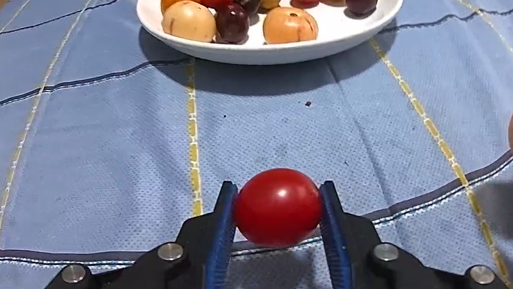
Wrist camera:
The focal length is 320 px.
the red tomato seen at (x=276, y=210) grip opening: 0.030 metres
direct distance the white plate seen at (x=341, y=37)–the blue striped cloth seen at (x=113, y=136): 0.175 metres
